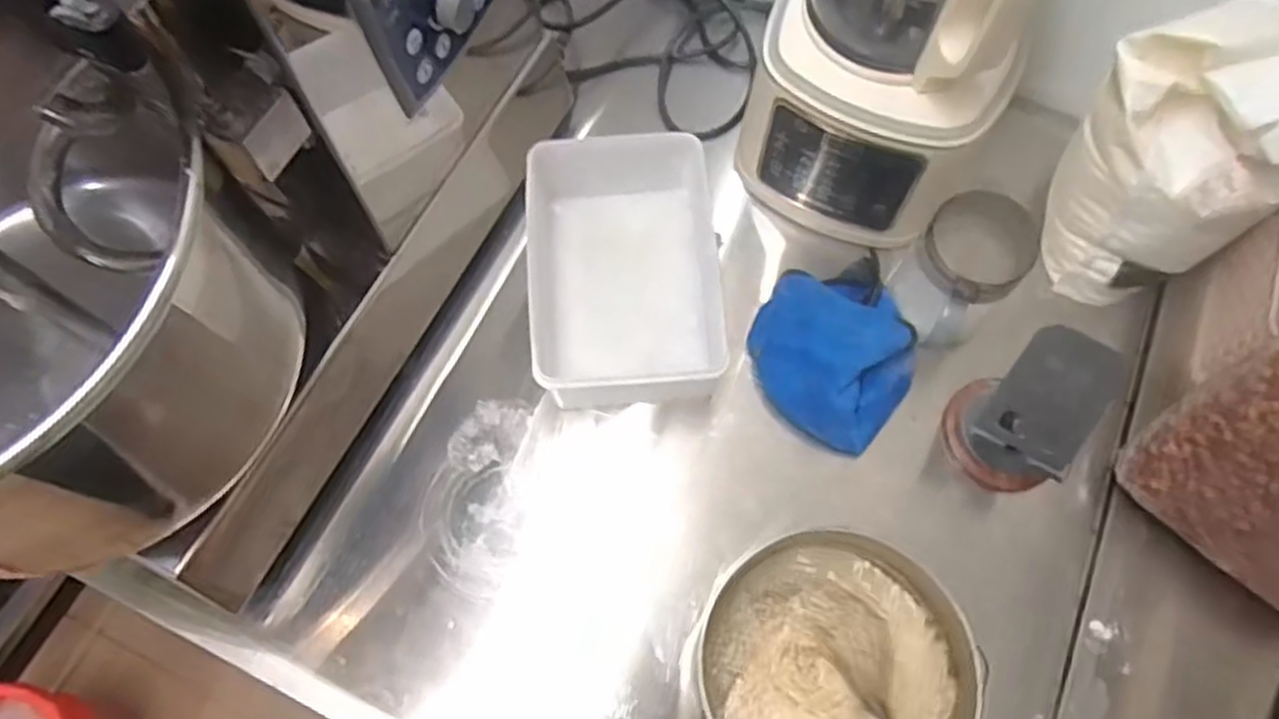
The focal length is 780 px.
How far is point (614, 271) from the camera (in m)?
0.613
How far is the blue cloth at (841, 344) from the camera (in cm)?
61.8
